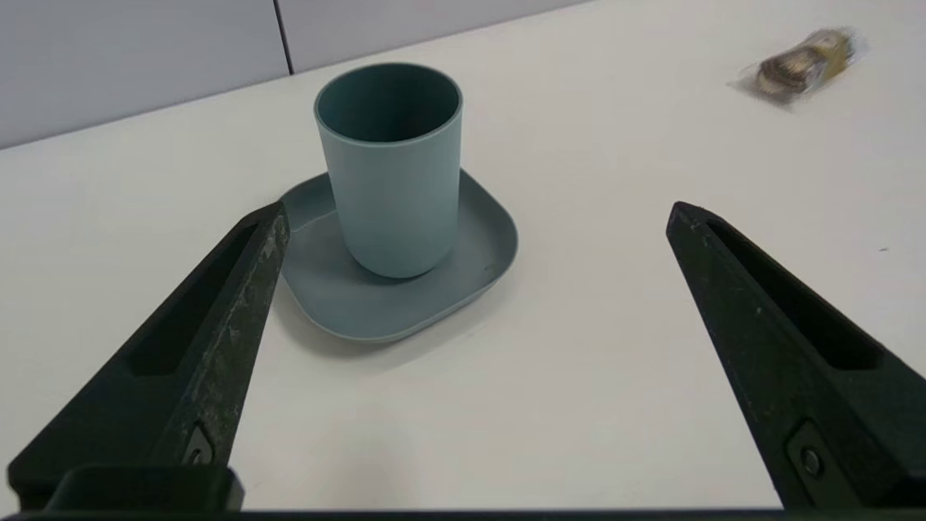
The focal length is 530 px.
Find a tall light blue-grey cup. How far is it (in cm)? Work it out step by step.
Position in the image: (389, 106)
Endpoints: (388, 64), (388, 276)
Span in the image = 276 - 64 = 212 px
True span ≈ 11.7 cm
Distance from the camera = focal length · true span / span in the image = 530 · 11.7 / 212 = 29.2 cm
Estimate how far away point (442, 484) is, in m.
0.235
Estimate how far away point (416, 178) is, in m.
0.248
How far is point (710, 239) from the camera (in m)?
0.107
